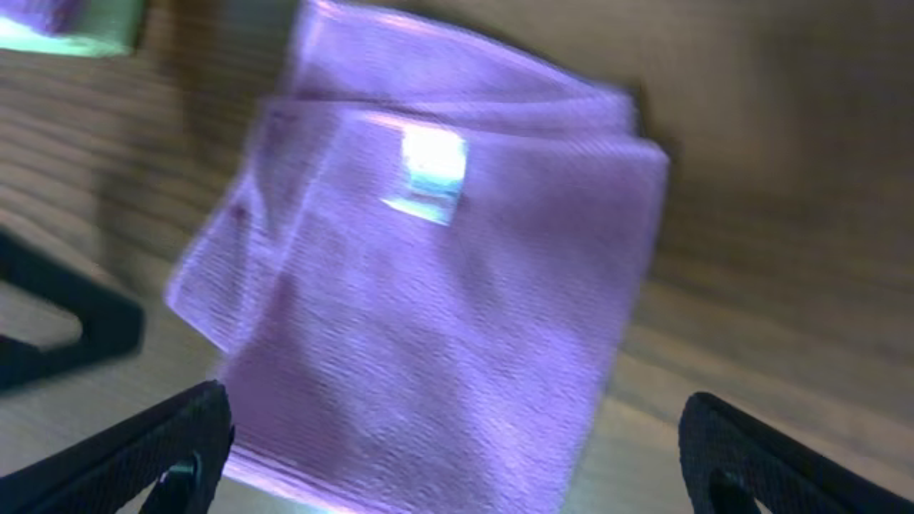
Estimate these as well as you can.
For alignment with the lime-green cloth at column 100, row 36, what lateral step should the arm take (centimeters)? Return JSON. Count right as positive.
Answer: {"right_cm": -17.0}
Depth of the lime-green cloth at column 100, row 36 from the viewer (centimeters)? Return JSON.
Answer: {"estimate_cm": 22.0}
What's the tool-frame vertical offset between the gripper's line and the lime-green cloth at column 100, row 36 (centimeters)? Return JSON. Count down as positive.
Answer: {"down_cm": -7.5}
